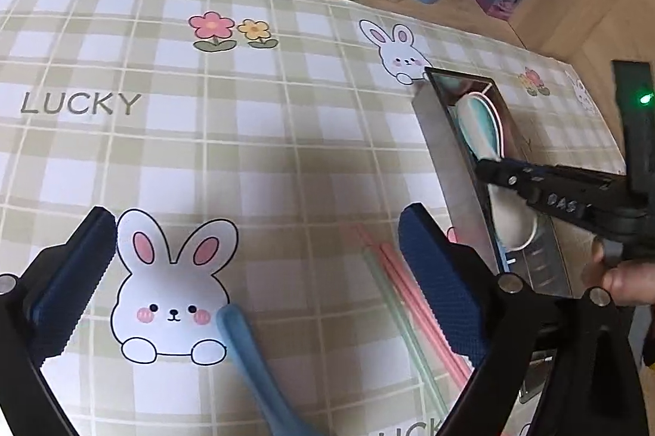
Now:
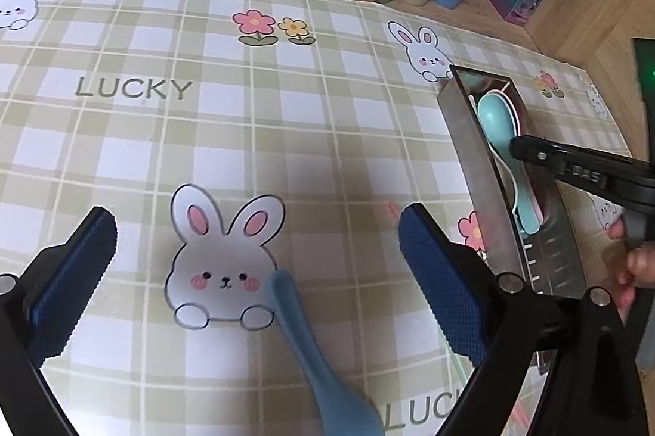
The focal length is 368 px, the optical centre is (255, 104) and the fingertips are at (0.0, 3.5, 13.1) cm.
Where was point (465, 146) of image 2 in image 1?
[442, 155]
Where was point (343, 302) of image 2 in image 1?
[303, 334]
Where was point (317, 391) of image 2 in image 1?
[275, 427]
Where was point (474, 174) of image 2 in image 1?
[452, 185]
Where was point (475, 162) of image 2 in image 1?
[453, 172]
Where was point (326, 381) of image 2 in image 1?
[284, 417]
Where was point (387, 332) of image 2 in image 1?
[351, 364]
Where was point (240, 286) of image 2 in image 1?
[189, 319]
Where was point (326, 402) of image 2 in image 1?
out of view
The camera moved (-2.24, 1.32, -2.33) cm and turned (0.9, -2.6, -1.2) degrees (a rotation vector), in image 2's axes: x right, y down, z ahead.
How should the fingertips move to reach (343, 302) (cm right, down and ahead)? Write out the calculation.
In image 1: (303, 334)
Lens distortion: too large to triangulate
Depth by eye ≈ 20.3 cm
Right of the camera ≈ 5.6 cm
Down from the camera ≈ 12.5 cm
Offset = (right, down, depth) − fingertips = (5.6, 12.5, 20.3) − (0.0, 3.5, 13.1) = (5.6, 9.0, 7.2) cm
Between the fingers? no
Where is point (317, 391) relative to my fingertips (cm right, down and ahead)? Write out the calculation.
In image 1: (275, 427)
Lens distortion: too large to triangulate
Depth by eye ≈ 16.0 cm
Right of the camera ≈ 3.6 cm
Down from the camera ≈ 16.3 cm
Offset = (right, down, depth) − fingertips = (3.6, 16.3, 16.0) − (0.0, 3.5, 13.1) = (3.6, 12.8, 2.9) cm
Between the fingers? no
